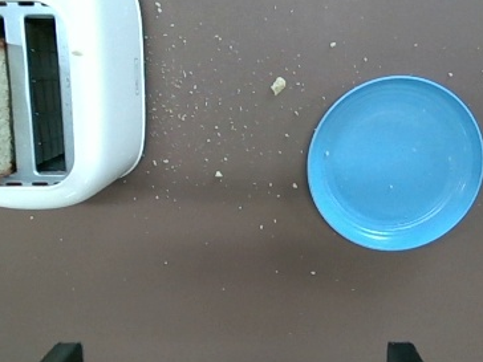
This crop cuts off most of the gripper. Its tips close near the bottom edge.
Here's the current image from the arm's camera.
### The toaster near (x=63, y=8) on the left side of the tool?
Yes.

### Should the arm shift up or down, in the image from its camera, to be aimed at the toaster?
Up.

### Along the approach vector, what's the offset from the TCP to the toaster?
10.0 in.

